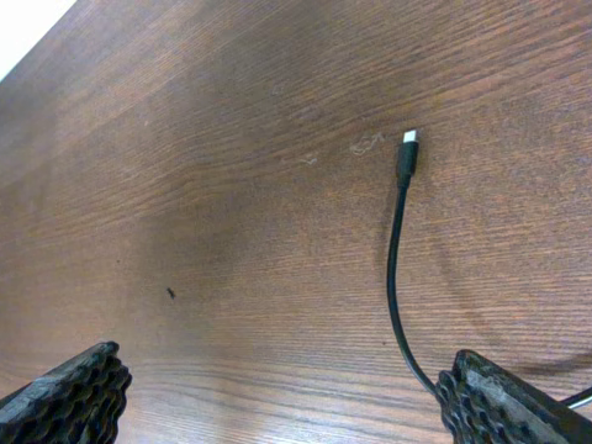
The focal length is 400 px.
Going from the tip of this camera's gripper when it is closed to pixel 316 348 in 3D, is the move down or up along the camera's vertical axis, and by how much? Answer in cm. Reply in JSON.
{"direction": "down", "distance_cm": 4.7}

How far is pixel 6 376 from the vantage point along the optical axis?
1.880 ft

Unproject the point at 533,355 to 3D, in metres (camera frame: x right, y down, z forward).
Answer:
(0.111, 0.063, 0.189)

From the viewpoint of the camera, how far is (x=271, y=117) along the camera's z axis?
276mm

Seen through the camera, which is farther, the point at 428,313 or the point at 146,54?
the point at 146,54

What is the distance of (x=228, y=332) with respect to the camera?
0.305 meters

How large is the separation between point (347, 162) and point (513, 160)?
9.0cm

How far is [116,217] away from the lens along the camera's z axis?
39.2 centimetres

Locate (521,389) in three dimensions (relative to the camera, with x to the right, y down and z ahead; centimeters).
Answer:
(4.0, 3.0, 7.1)

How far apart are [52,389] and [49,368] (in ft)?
1.708

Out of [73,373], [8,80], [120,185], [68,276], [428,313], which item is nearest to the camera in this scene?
[73,373]

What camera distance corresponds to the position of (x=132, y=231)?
0.377 metres

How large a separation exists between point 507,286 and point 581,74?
10.0cm

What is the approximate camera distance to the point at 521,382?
7.4cm

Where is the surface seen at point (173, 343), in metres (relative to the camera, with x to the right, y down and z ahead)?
(-0.106, 0.105, 0.344)

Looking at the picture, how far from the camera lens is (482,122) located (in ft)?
0.653

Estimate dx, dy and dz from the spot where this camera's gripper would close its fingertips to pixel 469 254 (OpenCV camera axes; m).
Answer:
(0.090, -0.018, 0.109)

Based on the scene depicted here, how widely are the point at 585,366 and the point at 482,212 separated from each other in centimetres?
8.0

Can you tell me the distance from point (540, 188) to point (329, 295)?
5.09 inches

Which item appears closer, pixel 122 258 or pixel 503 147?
pixel 503 147

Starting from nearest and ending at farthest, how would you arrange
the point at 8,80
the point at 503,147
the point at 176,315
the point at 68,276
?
1. the point at 503,147
2. the point at 176,315
3. the point at 68,276
4. the point at 8,80

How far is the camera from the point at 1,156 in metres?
0.565

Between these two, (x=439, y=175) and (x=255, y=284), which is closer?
(x=439, y=175)

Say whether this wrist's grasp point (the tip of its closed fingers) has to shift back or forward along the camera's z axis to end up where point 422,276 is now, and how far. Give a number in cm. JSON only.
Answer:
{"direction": "forward", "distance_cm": 12.3}

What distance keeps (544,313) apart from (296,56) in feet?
0.673

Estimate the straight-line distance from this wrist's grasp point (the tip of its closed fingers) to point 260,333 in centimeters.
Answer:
19.8

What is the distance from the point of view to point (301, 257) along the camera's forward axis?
265mm
